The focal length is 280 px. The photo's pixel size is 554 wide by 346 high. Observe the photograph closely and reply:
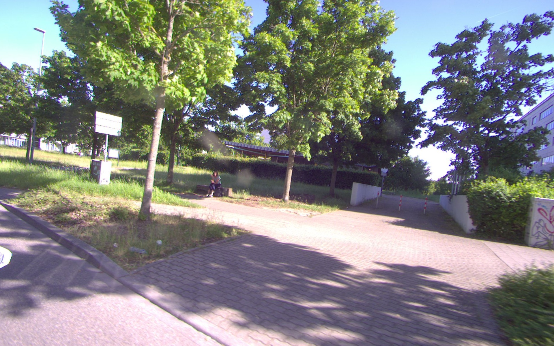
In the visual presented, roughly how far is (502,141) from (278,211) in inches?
488

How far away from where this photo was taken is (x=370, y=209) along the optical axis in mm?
16119

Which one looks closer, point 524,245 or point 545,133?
point 524,245

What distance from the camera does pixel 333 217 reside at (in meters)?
11.0

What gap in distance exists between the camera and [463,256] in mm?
6831

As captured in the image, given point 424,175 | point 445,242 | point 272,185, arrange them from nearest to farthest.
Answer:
point 445,242, point 272,185, point 424,175

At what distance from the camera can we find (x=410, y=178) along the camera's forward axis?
79.4 metres

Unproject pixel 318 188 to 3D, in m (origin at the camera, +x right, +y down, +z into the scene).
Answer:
(3.63, 0.65, 25.59)

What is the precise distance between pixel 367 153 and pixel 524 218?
992 cm

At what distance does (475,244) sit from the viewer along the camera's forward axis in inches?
332

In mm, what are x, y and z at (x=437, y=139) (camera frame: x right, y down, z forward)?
(8634, -2142, 15452)

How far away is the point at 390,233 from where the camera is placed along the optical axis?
346 inches

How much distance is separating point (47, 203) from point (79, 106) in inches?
546

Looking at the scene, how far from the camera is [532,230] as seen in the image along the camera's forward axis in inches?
352

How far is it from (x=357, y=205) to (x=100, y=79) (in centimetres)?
1448

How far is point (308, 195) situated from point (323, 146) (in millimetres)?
3502

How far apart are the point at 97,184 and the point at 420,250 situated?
10938 millimetres

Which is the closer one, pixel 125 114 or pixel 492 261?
pixel 492 261

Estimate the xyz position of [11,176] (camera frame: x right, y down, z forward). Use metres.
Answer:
(-9.96, -0.16, 10.62)

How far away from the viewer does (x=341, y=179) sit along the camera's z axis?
26973 mm

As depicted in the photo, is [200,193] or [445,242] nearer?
[445,242]

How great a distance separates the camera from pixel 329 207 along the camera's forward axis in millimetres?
14323

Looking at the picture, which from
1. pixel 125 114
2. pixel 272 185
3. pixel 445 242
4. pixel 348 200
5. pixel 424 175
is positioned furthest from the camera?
pixel 424 175
